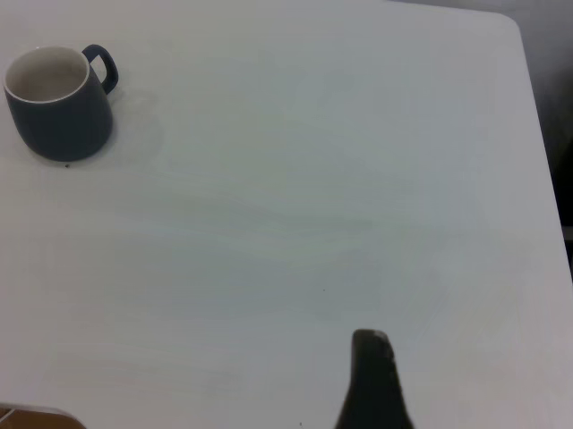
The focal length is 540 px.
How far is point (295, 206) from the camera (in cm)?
56.7
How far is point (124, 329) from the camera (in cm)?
49.3
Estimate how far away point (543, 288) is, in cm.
52.9
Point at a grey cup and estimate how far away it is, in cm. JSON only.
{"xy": [57, 113], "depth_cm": 51.8}
